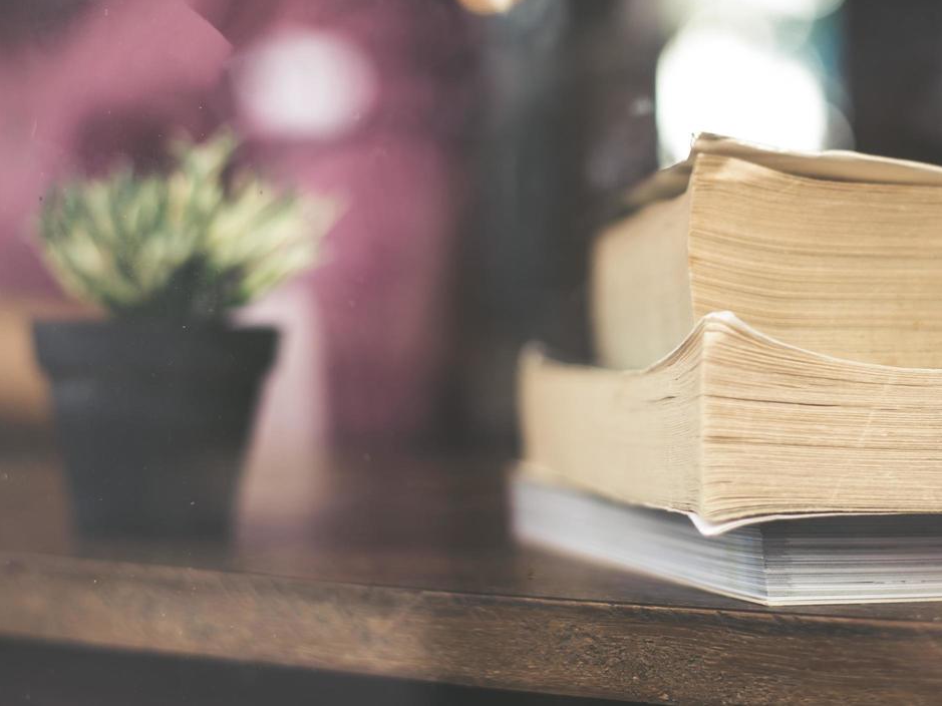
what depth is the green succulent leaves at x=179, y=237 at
about 602 mm
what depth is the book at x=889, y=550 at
about 492 mm
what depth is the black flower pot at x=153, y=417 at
about 590 mm
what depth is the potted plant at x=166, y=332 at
about 591 mm
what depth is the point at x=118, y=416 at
about 594 mm
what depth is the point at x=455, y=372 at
about 870 mm
